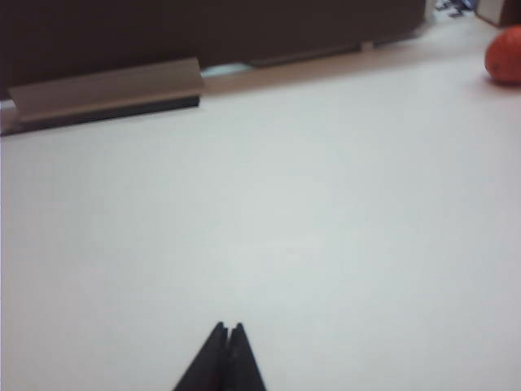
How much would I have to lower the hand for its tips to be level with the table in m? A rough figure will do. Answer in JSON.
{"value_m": 0.17}
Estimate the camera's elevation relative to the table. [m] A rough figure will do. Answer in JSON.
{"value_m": 0.25}
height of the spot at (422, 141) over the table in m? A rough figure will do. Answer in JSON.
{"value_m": 0.00}
